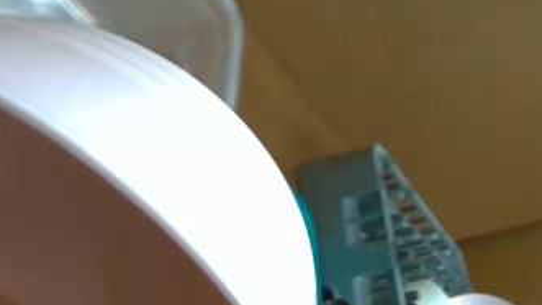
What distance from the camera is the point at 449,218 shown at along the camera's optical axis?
1141 mm

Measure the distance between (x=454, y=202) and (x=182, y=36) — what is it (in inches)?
33.39

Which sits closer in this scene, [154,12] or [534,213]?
[154,12]

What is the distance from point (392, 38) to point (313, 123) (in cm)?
15.9

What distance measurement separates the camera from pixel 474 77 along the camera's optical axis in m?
0.77

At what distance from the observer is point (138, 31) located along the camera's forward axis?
39.0cm

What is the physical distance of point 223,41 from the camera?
1.174 ft

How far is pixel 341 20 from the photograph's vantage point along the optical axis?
686mm

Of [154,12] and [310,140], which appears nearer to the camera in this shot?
[154,12]

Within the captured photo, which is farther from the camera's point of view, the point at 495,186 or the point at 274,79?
the point at 495,186

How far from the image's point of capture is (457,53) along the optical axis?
73.2 centimetres

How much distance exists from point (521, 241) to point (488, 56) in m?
0.60

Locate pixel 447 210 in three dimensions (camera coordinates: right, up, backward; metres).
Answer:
(0.377, -0.124, -1.112)

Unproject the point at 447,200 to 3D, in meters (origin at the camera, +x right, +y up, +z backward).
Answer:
(0.364, -0.099, -1.073)

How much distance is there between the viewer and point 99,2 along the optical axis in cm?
37.6

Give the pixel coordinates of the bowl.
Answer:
(117, 148)

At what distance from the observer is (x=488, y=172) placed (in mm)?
989

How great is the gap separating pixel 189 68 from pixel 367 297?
0.33 metres
